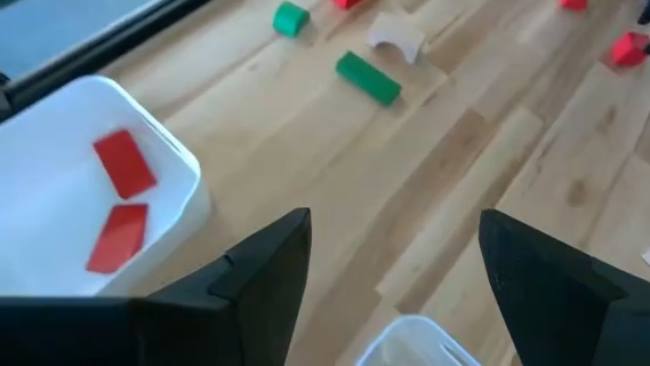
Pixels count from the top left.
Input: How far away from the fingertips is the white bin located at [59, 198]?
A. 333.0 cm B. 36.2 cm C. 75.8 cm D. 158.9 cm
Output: B
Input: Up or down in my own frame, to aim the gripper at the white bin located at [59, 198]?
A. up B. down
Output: B
